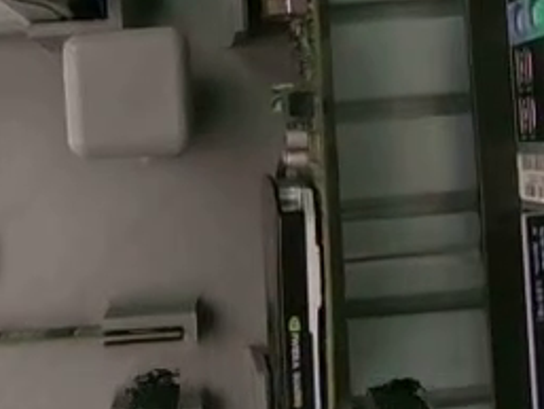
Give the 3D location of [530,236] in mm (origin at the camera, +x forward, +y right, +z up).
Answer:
(327, 99, -12)

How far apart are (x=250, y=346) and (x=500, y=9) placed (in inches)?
6.40

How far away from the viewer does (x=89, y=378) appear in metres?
0.33

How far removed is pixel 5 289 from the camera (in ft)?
1.07

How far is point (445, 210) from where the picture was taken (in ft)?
1.12

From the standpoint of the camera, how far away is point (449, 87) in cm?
33.7

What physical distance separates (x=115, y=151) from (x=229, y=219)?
0.14 meters

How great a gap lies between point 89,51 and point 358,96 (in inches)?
6.63

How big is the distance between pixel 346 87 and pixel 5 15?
0.450 ft

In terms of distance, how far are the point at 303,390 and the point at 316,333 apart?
0.061 ft

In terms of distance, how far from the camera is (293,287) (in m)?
0.26

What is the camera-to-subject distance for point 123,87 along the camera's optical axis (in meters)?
0.19

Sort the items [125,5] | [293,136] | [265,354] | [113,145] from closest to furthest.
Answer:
1. [113,145]
2. [293,136]
3. [125,5]
4. [265,354]

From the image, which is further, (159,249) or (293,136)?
(159,249)

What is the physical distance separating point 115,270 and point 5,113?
0.07m

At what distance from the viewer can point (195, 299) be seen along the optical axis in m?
0.33

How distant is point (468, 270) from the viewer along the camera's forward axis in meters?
0.34

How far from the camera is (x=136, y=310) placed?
32.2cm

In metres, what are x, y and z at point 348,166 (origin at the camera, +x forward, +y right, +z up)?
(0.338, 0.030, 0.016)

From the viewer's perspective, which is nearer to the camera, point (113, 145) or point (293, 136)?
point (113, 145)

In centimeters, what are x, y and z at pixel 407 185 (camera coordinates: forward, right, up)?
(33.9, 5.4, 0.8)

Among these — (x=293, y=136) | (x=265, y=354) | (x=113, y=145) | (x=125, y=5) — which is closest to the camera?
(x=113, y=145)

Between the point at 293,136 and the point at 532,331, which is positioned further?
the point at 532,331
